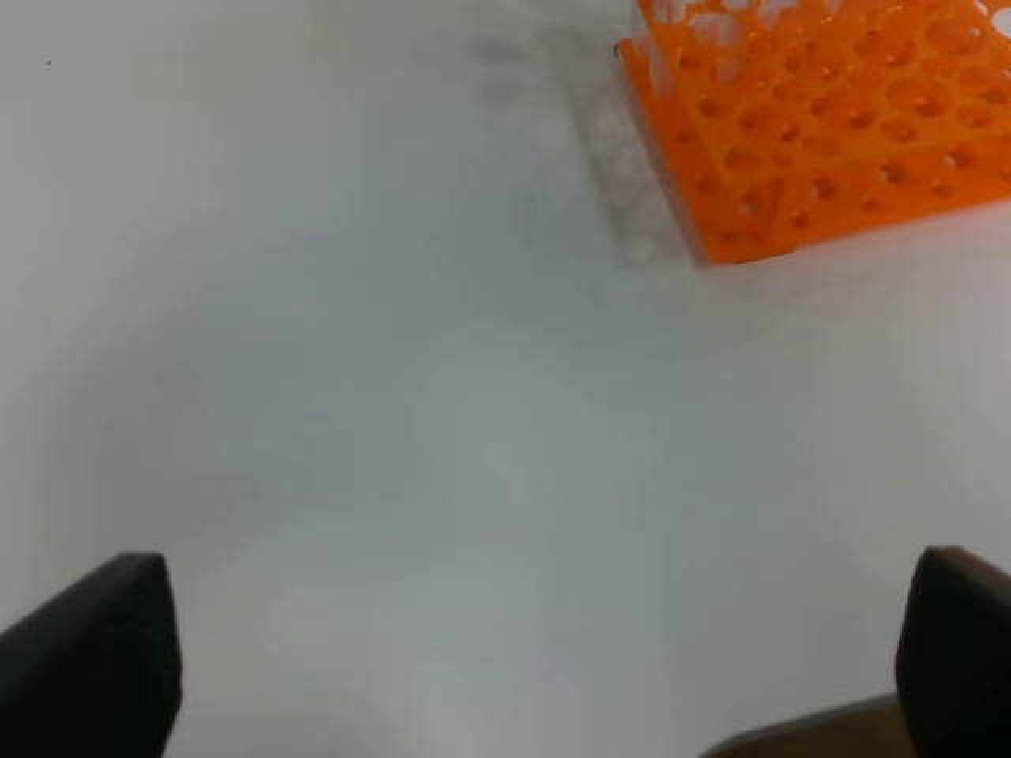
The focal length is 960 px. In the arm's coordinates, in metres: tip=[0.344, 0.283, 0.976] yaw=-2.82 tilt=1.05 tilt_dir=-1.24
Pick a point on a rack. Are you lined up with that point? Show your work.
Rack: pixel (822, 128)
Where the gripper would land, going straight down: below the picture
Gap right in the picture: about 0.144 m
Gap up in the picture: about 0.326 m
Picture right, in the arm's axes = (cos(yaw), sin(yaw)) = (cos(-2.82), sin(-2.82)) = (-0.949, -0.316)
Picture up, in the arm's axes = (-sin(yaw), cos(yaw)) = (0.316, -0.949)
Move = gap right * picture right + gap up * picture up = 0.144 * (-0.949, -0.316) + 0.326 * (0.316, -0.949) = (-0.034, -0.355) m
Target = tip + move = (0.344, 0.283) + (-0.034, -0.355) = (0.310, -0.072) m
Length of the move = sqrt((-0.034)^2 + (-0.355)^2) = 0.357 m
Lined up (within 0.02 m)? 0.357 >= 0.02, so no
